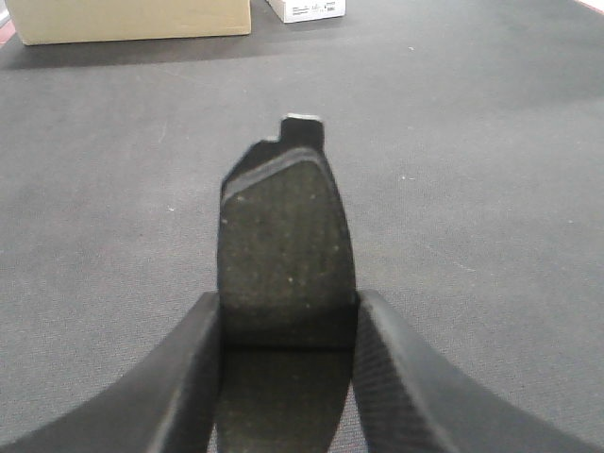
Pixel column 310, row 382 appears at a camera distance of 0.118 meters.
Pixel column 562, row 25 appears at a camera distance of 0.972 meters.
Pixel column 314, row 27 appears at a camera distance of 1.003 meters.
Pixel column 589, row 76 appears at a camera distance of 0.783 meters.
Pixel column 461, row 103 appears at a camera distance of 0.721 meters.
Pixel column 261, row 61 appears at a camera distance of 0.871 meters.
distance from pixel column 461, row 103 to pixel column 261, row 61 is roughly 0.368 meters
The distance between the lens and pixel column 382, row 359 is 0.094 meters.
